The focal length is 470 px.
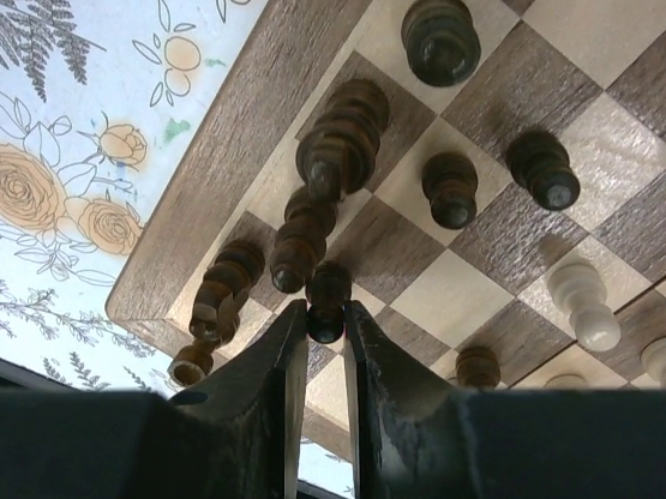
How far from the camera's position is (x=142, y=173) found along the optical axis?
18.4cm

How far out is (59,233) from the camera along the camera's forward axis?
8.05 inches

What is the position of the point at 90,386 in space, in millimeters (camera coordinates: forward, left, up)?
(254, 133, -75)

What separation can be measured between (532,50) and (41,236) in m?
0.206

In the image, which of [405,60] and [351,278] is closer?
[405,60]

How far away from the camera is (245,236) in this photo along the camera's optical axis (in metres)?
0.162

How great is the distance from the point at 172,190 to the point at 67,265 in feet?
0.300

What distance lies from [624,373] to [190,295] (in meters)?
0.162

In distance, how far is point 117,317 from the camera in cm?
19.1

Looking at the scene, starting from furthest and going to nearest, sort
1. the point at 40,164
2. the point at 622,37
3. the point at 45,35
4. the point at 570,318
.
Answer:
the point at 40,164 > the point at 45,35 > the point at 570,318 > the point at 622,37

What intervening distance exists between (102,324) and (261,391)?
7.21 inches

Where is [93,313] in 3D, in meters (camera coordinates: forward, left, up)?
(0.226, 0.117, -0.031)

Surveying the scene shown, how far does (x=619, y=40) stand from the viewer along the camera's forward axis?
117mm

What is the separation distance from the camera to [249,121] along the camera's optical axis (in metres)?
0.142

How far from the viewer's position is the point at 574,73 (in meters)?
0.122

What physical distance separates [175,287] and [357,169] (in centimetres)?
11.0

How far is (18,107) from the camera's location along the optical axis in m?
0.177

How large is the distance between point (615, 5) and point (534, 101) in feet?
0.089

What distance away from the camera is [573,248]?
0.146m

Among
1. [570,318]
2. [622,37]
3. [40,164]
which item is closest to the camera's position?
[622,37]

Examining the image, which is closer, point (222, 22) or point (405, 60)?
point (405, 60)

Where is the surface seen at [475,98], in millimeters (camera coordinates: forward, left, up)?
(129, -39, 41)
